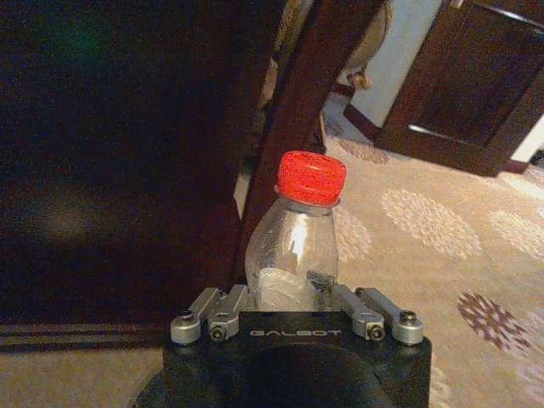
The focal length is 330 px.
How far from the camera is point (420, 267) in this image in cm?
100.7

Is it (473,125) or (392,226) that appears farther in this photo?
(473,125)

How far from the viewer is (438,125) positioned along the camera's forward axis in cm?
177.9

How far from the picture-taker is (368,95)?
1950mm

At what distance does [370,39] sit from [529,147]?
5.671 feet

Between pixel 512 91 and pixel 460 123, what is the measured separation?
0.282m

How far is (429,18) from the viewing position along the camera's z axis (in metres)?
1.555

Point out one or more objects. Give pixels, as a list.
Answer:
- table leg (298,102)
- clear plastic bottle (293,246)

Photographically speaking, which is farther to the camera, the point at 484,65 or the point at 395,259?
the point at 484,65

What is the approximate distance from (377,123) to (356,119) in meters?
0.223

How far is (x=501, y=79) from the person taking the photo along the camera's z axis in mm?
1669

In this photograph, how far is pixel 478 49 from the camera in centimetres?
158.0

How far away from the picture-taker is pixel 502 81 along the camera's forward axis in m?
1.675

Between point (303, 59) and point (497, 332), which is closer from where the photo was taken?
point (303, 59)

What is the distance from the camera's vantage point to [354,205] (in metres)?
1.221

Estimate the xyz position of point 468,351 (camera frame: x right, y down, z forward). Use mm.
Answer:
(468, 346, 782)

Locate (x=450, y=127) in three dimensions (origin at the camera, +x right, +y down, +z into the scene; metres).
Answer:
(0.973, -0.422, 1.791)

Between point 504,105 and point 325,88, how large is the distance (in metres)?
1.787
